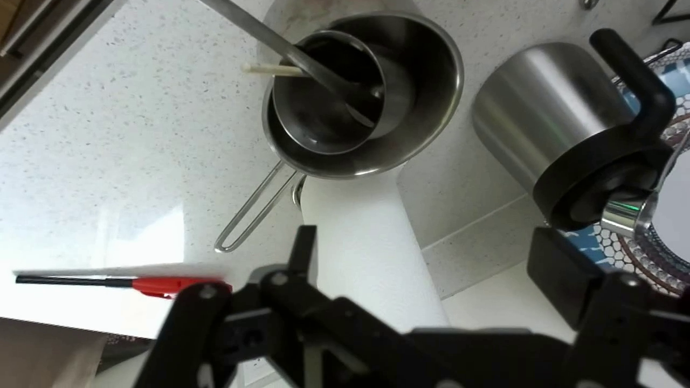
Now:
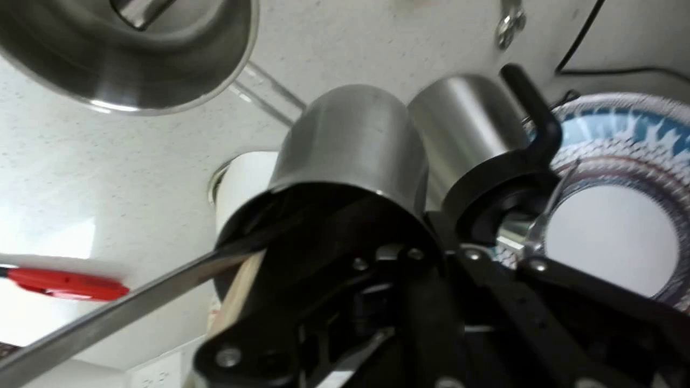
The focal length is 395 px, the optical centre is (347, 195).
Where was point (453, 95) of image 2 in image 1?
[535, 70]
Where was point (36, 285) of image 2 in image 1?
[155, 291]
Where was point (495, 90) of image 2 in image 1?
[582, 57]
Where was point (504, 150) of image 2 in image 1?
[603, 127]
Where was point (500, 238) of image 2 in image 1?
[604, 220]
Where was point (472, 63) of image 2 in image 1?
[552, 30]
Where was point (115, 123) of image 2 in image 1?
[206, 148]
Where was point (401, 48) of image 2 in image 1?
[475, 29]
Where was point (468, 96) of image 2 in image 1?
[552, 70]
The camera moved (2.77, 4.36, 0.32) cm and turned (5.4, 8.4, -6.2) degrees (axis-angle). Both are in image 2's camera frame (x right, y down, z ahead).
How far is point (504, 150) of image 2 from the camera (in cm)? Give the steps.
In image 1: (603, 127)
Lens distortion: small
Without the rotation = (603, 127) rotated by (-5.4, -8.4, 6.2) degrees = (529, 191)
Disparity in y = 191 − 150 = 41 px
Pixels from centre = 191 − 195 = -4 px
Depth = (focal length × move down − pixels from centre × move ahead) ÷ disparity = (395 × 4.36 − (-4) × 0.32) ÷ 41 = (1722.2 − (-1.28)) ÷ 41 = 1723.48 ÷ 41 = 42.0 cm
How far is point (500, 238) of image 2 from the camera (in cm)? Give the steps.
In image 1: (604, 220)
Lens distortion: small
Without the rotation = (604, 220) rotated by (-5.4, -8.4, 6.2) degrees = (525, 277)
Disparity in y = 277 − 238 = 39 px
Pixels from centre = 277 − 195 = 82 px
Depth = (focal length × move down − pixels from centre × move ahead) ÷ disparity = (395 × 4.36 − 82 × 0.32) ÷ 39 = (1722.2 − 26.24) ÷ 39 = 1695.96 ÷ 39 = 43.5 cm
